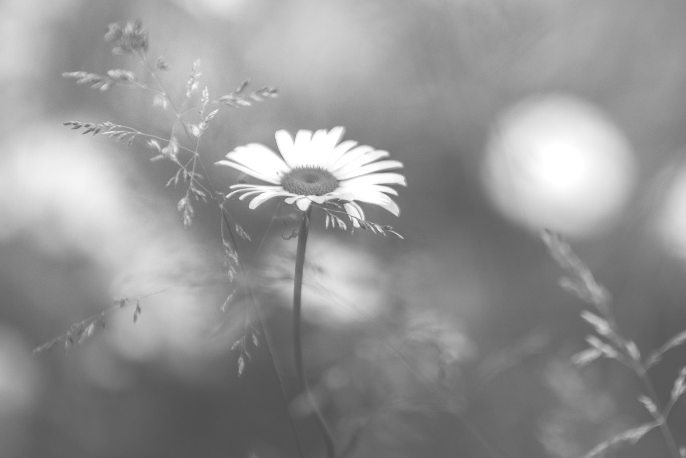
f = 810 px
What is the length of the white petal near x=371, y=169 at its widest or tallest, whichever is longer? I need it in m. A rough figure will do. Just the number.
0.02

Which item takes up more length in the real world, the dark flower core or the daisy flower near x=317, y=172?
daisy flower

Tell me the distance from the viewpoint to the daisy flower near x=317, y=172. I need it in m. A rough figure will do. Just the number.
0.21

